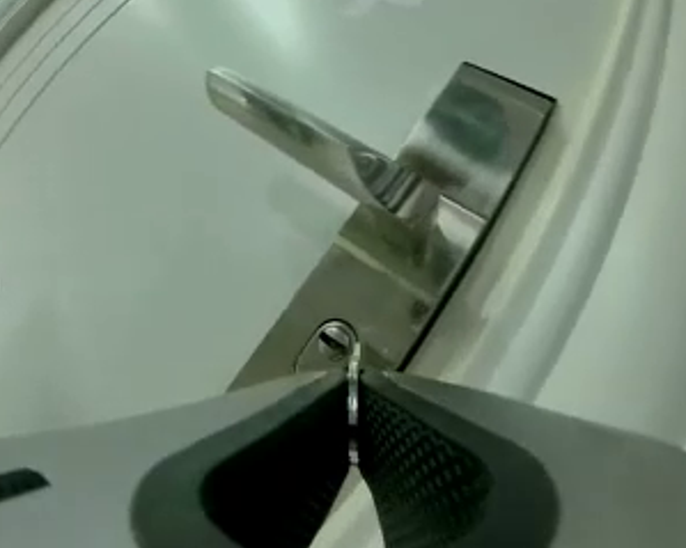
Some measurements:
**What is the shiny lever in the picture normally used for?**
It is pushed down or turned to open a door.

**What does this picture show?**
A two-fingered gripper holds a thin metal piece near the lock of a pale door with a shiny metal handle.

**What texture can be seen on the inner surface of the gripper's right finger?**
It has a dark, bumpy texture of small repeating marks in rows.

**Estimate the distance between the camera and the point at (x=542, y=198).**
Its depth is about 17.6 cm.

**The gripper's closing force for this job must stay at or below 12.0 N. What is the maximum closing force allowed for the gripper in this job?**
The maximum closing force allowed is 12.0 N.

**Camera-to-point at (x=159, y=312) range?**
Its depth is about 21.7 cm.

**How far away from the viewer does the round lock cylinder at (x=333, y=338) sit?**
The round lock cylinder at (x=333, y=338) sits about 18.2 cm away.

